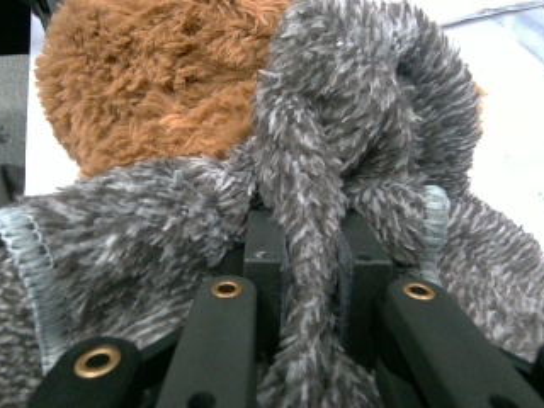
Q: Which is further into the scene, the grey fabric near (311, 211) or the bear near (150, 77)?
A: The bear.
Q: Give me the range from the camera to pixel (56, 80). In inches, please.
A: Approximately 6.3 in.
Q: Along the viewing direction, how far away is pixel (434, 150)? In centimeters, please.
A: Approximately 12.0 cm.
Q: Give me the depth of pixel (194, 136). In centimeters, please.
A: Approximately 13.9 cm.
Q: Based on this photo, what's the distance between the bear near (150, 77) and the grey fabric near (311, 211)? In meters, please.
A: Approximately 0.098 m.
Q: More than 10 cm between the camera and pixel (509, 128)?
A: Yes.
